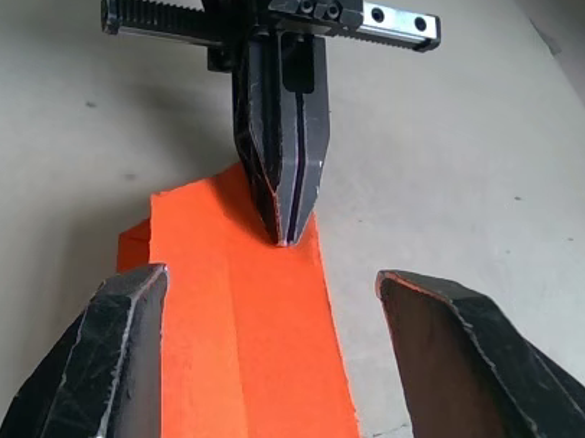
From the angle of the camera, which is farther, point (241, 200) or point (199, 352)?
point (241, 200)

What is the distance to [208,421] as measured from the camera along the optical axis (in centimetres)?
14.4

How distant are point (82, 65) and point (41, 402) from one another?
0.602ft

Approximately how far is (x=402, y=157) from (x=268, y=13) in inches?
4.18

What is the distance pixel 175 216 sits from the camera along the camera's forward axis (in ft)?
0.58

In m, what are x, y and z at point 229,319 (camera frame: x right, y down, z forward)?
(-0.019, 0.030, 0.169)

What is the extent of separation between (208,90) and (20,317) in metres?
0.13

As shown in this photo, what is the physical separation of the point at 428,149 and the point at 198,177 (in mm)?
121

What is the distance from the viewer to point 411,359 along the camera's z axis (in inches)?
3.61

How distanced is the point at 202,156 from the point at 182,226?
0.156ft

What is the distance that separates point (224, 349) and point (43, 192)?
7.8cm

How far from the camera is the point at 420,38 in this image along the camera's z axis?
0.688ft

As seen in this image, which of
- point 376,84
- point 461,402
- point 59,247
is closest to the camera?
point 461,402

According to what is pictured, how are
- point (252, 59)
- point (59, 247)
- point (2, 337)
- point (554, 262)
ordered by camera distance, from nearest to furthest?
point (2, 337) < point (59, 247) < point (252, 59) < point (554, 262)

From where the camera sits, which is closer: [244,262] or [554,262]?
[244,262]

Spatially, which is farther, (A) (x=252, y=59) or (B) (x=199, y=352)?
(A) (x=252, y=59)

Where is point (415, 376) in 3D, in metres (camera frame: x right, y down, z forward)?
(0.019, 0.025, 0.090)

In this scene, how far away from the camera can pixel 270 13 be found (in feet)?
0.60

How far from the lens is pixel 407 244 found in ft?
0.76

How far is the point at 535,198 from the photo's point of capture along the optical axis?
0.929 feet

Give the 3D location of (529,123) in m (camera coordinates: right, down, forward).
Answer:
(0.131, -0.053, 0.327)

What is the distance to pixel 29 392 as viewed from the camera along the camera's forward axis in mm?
62

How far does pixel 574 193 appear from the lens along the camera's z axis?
0.30 metres
